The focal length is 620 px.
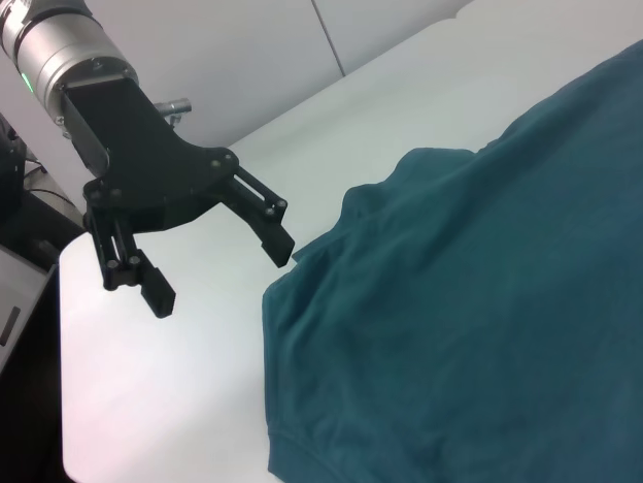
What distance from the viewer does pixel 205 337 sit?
0.52 metres

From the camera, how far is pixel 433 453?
350mm

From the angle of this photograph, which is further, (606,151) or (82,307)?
(82,307)

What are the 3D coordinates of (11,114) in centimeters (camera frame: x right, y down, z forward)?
(-36.4, -15.0, 74.4)

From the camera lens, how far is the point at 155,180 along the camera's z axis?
334 mm

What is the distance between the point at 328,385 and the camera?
41.9 cm

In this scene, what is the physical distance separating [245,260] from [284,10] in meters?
0.38

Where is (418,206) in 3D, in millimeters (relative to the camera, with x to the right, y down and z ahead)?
(82, -29, 523)

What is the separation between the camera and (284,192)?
2.176 ft

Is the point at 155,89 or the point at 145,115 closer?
the point at 145,115

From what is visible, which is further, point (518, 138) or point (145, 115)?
point (518, 138)

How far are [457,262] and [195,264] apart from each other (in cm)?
28.0

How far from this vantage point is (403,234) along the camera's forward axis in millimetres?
507

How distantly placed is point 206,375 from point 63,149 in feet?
1.42

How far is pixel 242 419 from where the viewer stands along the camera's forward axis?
1.421 feet

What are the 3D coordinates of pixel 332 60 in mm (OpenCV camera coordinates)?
(15, -245, 848)

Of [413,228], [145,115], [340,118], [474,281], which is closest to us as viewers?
[145,115]

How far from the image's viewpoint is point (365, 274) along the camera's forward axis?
490 millimetres

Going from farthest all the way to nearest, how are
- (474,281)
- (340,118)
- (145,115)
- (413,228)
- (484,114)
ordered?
(340,118)
(484,114)
(413,228)
(474,281)
(145,115)

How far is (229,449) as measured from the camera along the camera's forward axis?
41.7cm

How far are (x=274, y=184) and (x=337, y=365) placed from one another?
306 mm

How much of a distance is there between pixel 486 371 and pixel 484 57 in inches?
17.19

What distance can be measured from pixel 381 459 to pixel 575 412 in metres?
0.11
